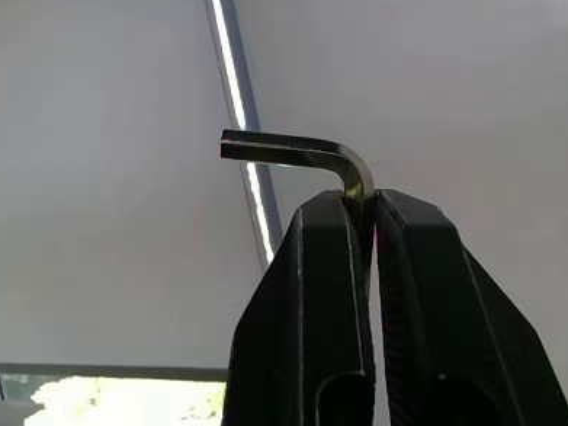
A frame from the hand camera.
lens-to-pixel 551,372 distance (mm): 65
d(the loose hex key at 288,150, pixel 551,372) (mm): 56
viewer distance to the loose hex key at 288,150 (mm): 103
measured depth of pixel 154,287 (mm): 933
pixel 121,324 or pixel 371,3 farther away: pixel 121,324
